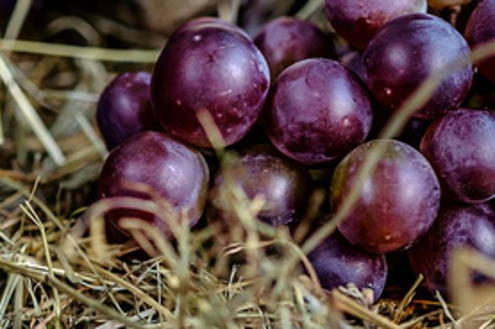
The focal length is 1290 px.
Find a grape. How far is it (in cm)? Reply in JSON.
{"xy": [209, 83], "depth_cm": 19.6}
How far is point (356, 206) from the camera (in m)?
0.189
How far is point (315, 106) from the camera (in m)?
0.195
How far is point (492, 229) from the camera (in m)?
0.196
